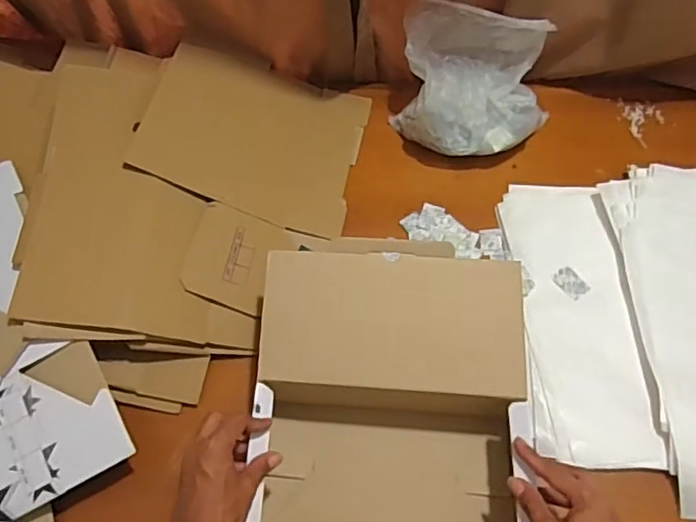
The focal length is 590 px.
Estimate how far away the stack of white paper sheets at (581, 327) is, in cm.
72.6
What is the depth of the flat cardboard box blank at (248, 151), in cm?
86.0
